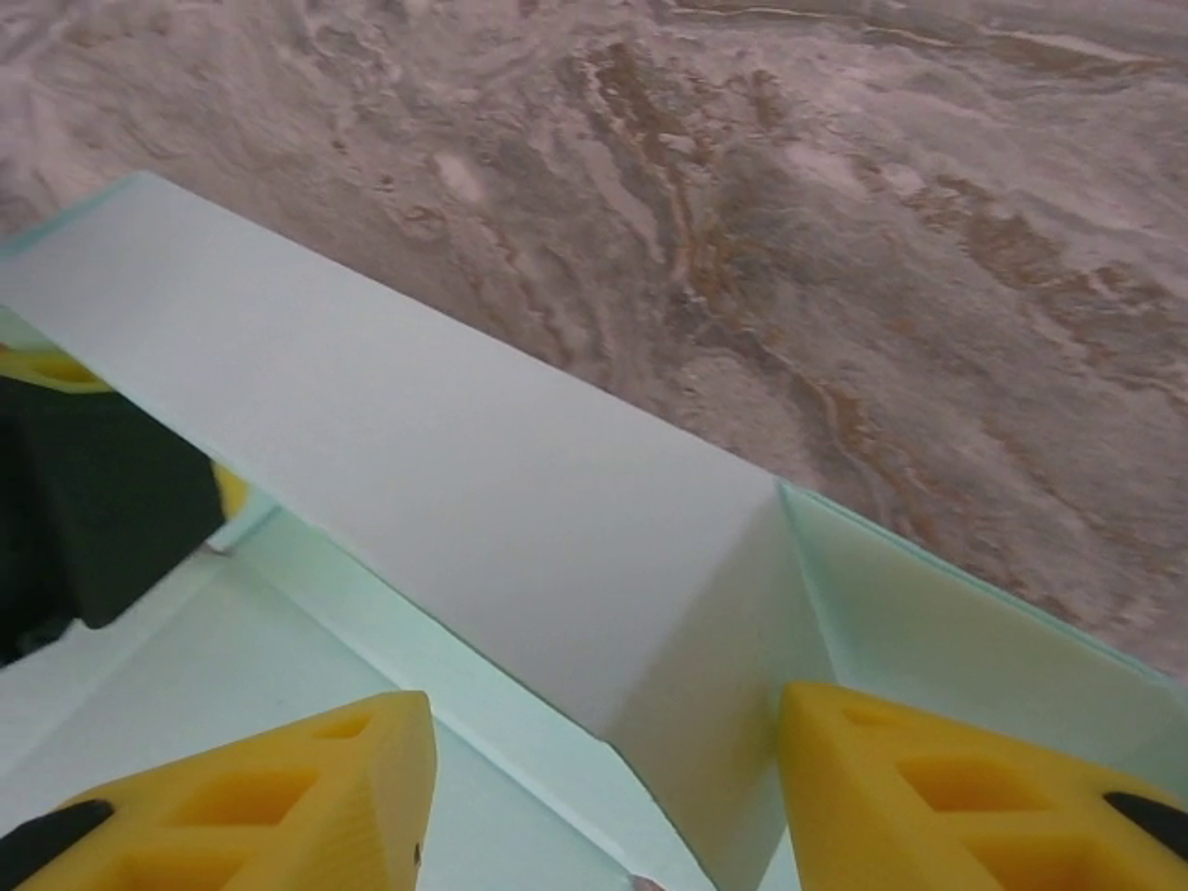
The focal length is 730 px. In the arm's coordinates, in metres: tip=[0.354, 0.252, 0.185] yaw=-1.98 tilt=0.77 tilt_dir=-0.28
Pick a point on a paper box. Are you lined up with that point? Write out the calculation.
Paper box: at (479, 509)
Spot straight below the gripper: (604, 720)
Offset right in the picture ≈ -0.014 m
Offset up in the picture ≈ 0.025 m
Picture right, in the arm's axes = (cos(yaw), sin(yaw)) = (cos(-1.98), sin(-1.98)) = (-0.398, -0.917)
Picture up, in the arm's axes = (-sin(yaw), cos(yaw)) = (0.917, -0.398)
Move = offset right × picture right + offset up × picture up = -0.014 × (-0.398, -0.917) + 0.025 × (0.917, -0.398) = (0.028, 0.003) m
Target = tip + move = (0.354, 0.252) + (0.028, 0.003) = (0.382, 0.255) m
Distance to move = √(0.028² + 0.003²) = 0.028 m
Lined up (within 0.02 m)? 0.028 ≥ 0.02, so no
